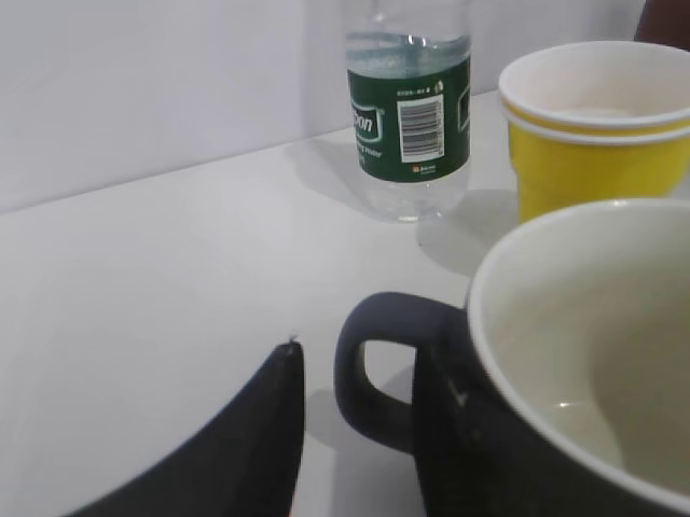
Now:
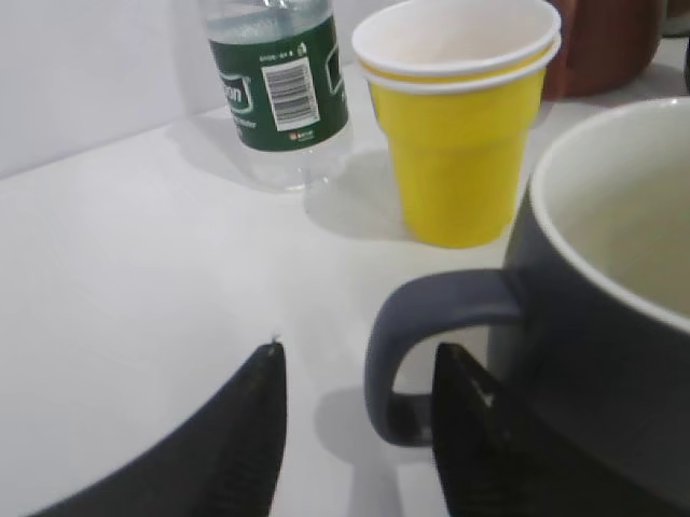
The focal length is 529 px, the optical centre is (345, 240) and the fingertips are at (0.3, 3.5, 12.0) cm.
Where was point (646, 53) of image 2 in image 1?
out of view
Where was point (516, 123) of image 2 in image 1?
[660, 184]
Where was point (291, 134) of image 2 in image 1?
[414, 166]
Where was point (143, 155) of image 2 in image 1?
[263, 172]
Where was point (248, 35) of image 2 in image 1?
[387, 69]
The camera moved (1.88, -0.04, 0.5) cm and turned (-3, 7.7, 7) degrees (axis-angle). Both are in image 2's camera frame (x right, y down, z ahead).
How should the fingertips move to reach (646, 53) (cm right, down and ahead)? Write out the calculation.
In image 1: out of view, so can't triangulate
Estimated depth: about 28.8 cm
Right of the camera: about 16.2 cm
Down from the camera: about -10.1 cm
From the fingertips = (right, down, depth) - fingertips = (16.2, -10.1, 28.8) - (0.3, 3.5, 12.0) = (15.9, -13.6, 16.8) cm
Would closing now pinch that exact spot? no
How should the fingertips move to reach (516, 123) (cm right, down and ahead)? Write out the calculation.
In image 1: (660, 184)
Lens distortion: small
With the camera's turn undone = (660, 184) rotated by (3, -7.7, -7) degrees = (563, 129)
Parallax in x = 563 - 516 = 47 px
Pixels from centre = 563 - 345 = 218 px
Depth = (focal length * move right - pixels from centre * move ahead) / parallax = (529 * 1.88 - 218 * 0.5) / 47 = (994.52 - 109) / 47 = 885.52 / 47 = 18.8 cm
Right of the camera = (x - centre x) * depth / focal length = (516 - 345) * 18.8 / 529 = 6.1 cm
Down from the camera = (y - centre y) * depth / focal length = (123 - 240) * 18.8 / 529 = -4.2 cm
From the fingertips = (right, down, depth) - fingertips = (6.1, -4.2, 18.8) - (0.3, 3.5, 12.0) = (5.8, -7.7, 6.8) cm
Would closing now pinch that exact spot? no
